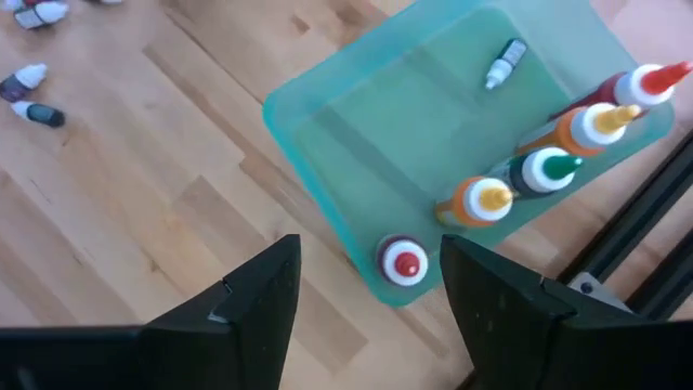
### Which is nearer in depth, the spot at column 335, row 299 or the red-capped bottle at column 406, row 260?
The red-capped bottle at column 406, row 260.

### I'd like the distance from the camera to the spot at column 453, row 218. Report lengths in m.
Approximately 0.272 metres.

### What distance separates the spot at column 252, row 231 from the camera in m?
Approximately 0.328 metres.

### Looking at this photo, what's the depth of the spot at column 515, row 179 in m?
Approximately 0.244 metres.

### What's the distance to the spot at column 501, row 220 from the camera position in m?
Approximately 0.317 metres.

